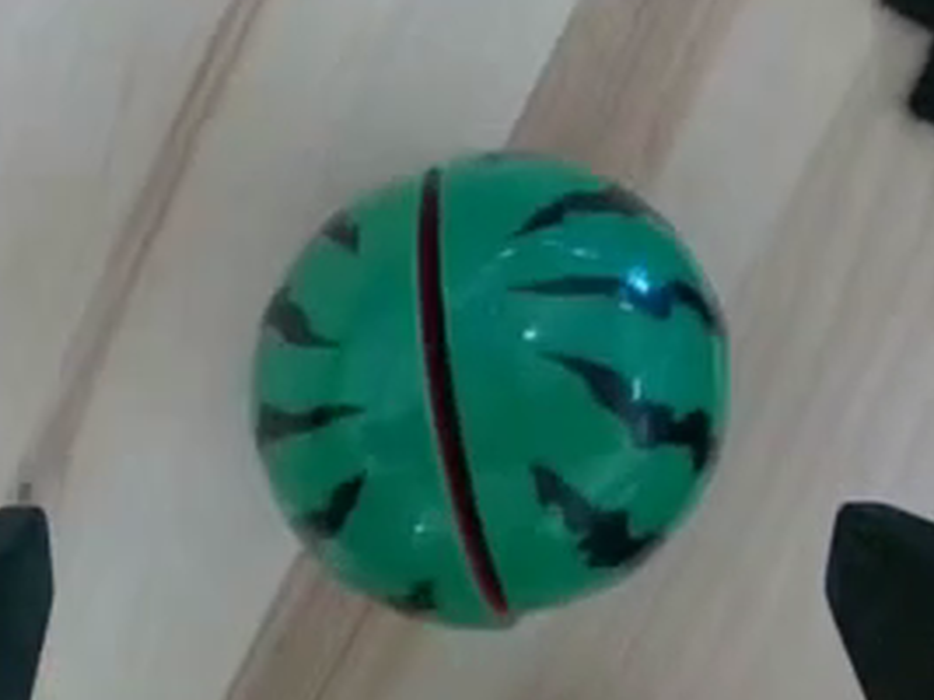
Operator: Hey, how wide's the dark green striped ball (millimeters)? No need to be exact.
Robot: 56mm.
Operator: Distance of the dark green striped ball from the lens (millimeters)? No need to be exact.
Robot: 122mm.
